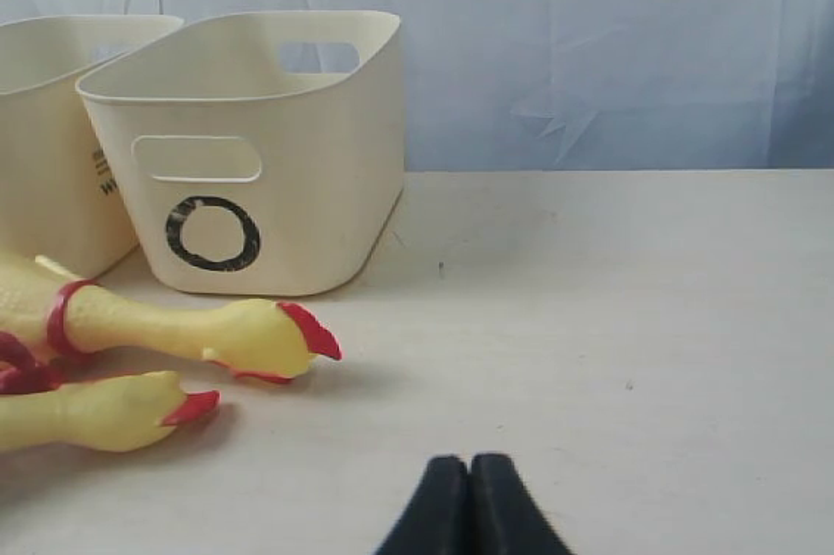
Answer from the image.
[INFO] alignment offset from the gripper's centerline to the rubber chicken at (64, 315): 225 millimeters left, 73 millimeters down
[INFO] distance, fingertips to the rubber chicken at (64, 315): 373 millimeters
